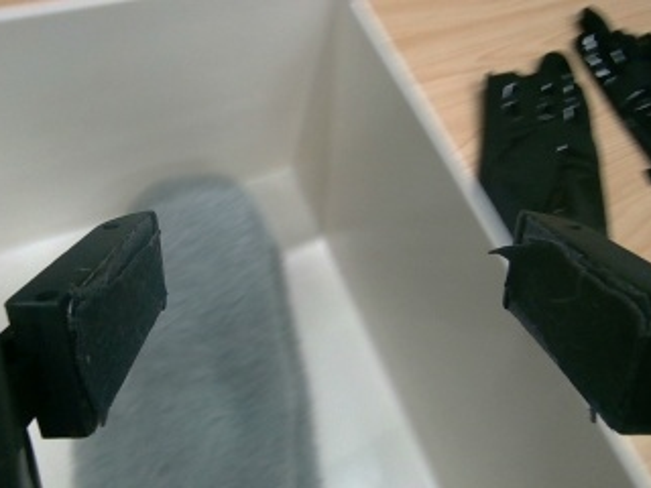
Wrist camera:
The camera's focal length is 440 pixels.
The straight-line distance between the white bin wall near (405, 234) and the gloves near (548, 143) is 8in.
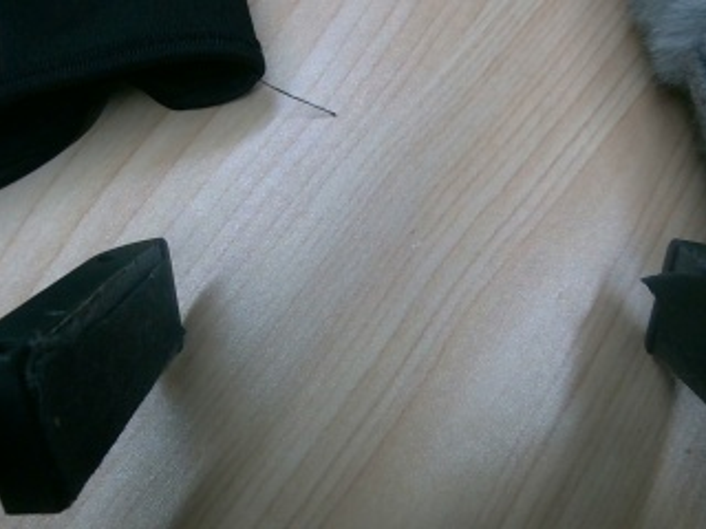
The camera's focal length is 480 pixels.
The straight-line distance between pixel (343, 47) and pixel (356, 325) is 3in.
